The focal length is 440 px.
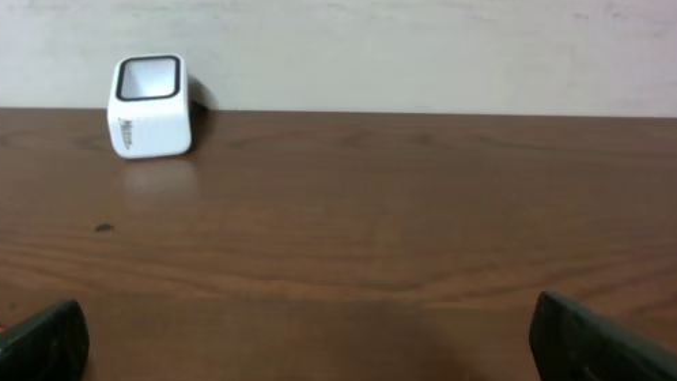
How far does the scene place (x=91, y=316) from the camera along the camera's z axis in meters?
0.301

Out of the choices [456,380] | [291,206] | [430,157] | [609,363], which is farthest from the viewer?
[430,157]

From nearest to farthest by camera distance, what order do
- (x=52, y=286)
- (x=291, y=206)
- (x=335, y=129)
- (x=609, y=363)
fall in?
(x=609, y=363)
(x=52, y=286)
(x=291, y=206)
(x=335, y=129)

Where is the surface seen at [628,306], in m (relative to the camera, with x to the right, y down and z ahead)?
(0.203, 0.081, 0.329)

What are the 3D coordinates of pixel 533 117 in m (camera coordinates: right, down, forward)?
(0.257, -0.097, 0.603)

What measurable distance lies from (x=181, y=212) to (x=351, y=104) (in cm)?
29.2

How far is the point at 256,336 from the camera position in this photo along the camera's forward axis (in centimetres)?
29.5

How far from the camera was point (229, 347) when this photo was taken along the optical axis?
11.28 inches

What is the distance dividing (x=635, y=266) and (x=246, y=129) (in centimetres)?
42.3

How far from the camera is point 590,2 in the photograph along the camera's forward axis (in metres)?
0.526

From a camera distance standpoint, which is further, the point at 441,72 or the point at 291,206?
the point at 441,72

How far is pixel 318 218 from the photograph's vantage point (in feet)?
1.333

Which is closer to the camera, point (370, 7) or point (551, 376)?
point (551, 376)

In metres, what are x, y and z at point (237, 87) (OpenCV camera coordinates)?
(-0.139, -0.141, 0.593)

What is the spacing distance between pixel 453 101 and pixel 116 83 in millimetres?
424

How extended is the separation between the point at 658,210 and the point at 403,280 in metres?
0.267

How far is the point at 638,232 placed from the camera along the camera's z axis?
403 millimetres

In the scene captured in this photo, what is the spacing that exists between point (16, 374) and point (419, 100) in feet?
1.879

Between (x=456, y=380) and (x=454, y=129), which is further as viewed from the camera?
(x=454, y=129)

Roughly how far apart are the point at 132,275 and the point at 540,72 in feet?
1.728

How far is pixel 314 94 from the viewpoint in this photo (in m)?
0.596

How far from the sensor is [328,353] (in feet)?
0.940

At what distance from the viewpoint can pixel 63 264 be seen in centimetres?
34.3
